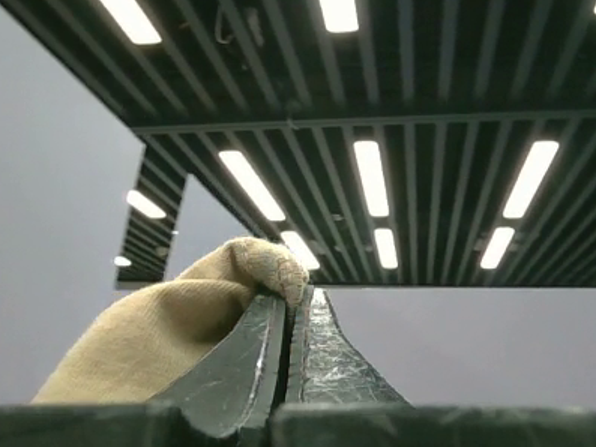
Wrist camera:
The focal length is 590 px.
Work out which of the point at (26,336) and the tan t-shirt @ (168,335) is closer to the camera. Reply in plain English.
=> In the depth comparison of the point at (26,336) and the tan t-shirt @ (168,335), the closer one is the tan t-shirt @ (168,335).
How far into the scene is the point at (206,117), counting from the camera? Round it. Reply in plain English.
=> The range from the camera to the point at (206,117) is 105 inches.
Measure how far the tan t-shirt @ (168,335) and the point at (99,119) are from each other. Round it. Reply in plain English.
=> The vector from the tan t-shirt @ (168,335) to the point at (99,119) has a length of 33 inches.
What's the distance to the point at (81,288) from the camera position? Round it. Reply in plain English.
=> The camera sees the point at (81,288) at a depth of 35 inches.
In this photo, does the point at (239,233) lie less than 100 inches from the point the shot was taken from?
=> Yes.
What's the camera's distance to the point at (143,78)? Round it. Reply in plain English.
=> The point at (143,78) appears at a camera distance of 101 inches.
